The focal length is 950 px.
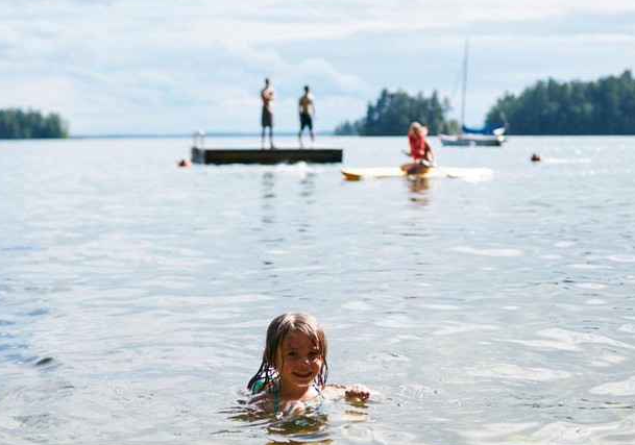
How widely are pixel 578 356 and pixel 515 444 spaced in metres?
2.07

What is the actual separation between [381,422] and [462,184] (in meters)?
22.4

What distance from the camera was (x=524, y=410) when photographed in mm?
5346

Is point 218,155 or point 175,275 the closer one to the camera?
point 175,275

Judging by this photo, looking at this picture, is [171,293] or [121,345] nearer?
[121,345]

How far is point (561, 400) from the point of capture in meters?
5.53

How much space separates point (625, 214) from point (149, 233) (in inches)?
358

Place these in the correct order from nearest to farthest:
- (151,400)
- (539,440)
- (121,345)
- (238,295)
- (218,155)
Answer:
(539,440) < (151,400) < (121,345) < (238,295) < (218,155)

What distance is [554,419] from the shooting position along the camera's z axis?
16.9 feet

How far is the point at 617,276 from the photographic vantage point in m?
10.1

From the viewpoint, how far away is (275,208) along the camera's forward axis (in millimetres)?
18923

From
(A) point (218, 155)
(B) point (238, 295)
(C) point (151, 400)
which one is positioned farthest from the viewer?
(A) point (218, 155)

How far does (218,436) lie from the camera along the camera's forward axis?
16.4 ft

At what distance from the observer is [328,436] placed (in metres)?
4.91

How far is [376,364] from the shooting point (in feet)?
21.7

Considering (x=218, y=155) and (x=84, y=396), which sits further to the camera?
(x=218, y=155)

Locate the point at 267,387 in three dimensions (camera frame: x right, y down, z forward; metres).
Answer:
(-0.28, 0.93, 5.39)

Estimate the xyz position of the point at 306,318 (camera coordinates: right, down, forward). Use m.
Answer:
(-0.06, 0.51, 5.07)

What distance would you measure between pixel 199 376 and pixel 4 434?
5.06 ft

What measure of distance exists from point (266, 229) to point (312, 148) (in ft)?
73.6

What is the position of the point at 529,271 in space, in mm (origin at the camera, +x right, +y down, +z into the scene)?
(2343, 542, 10478)

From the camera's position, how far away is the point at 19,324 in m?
8.27

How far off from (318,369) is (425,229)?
32.8 ft
